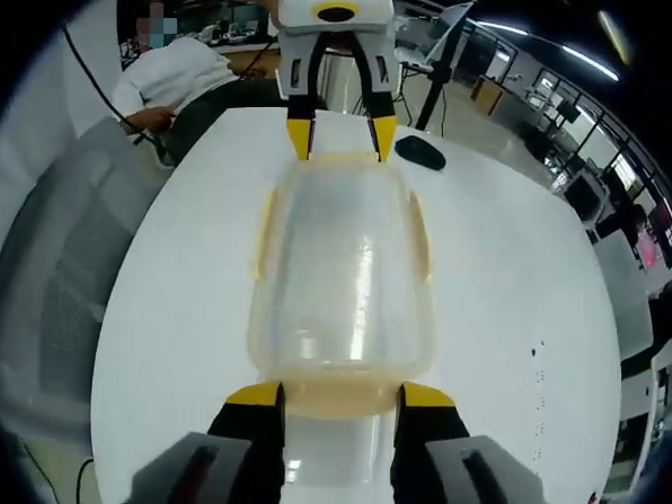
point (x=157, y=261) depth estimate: 23.4 cm
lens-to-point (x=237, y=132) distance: 39.3 cm
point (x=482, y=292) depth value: 27.8 cm
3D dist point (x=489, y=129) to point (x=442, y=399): 407.0 cm
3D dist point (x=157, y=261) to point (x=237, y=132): 29.3 cm
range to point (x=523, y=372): 22.1 cm
